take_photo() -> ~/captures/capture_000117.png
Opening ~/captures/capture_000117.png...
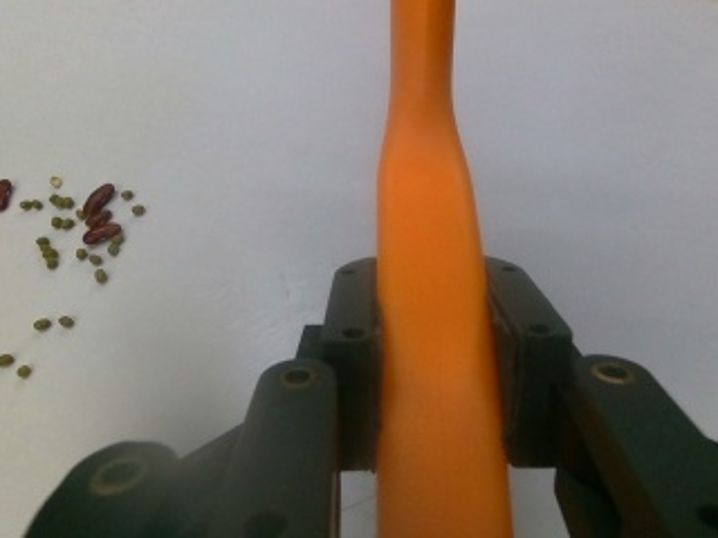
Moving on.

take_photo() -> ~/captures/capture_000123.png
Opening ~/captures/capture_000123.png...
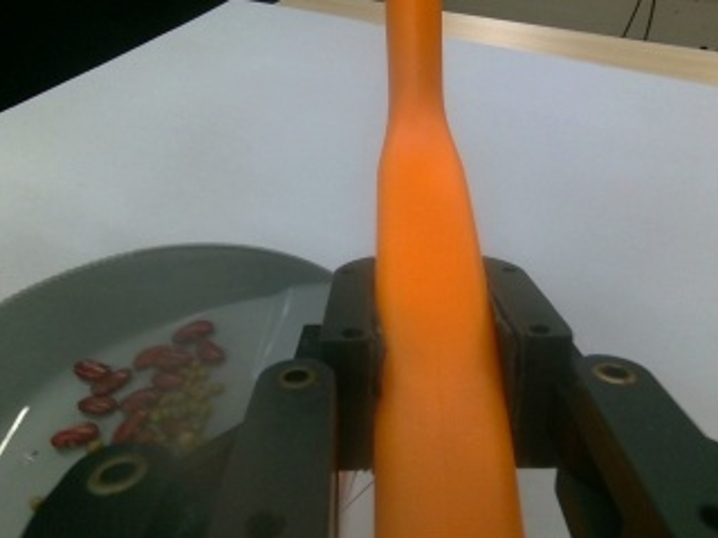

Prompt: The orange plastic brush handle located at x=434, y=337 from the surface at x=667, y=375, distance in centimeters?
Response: 13.9 centimetres.

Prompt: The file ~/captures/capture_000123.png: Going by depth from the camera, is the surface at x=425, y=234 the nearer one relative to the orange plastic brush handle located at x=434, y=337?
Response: No.

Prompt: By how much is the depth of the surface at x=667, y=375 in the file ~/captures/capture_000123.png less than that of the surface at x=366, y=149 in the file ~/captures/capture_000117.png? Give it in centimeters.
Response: 5.5 centimetres.

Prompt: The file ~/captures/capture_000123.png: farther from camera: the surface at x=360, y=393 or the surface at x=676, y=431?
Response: The surface at x=360, y=393.

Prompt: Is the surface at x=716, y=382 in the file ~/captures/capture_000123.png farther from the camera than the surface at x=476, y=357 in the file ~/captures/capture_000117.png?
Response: Yes.

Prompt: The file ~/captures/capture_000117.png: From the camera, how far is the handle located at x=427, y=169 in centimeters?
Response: 8.3 centimetres.

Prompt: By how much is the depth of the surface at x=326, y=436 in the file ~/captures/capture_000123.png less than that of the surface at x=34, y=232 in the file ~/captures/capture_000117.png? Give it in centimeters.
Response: 17.0 centimetres.

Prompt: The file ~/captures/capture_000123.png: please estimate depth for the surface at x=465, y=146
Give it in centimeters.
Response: 29.2 centimetres.

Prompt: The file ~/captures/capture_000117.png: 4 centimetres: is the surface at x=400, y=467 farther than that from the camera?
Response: Yes.

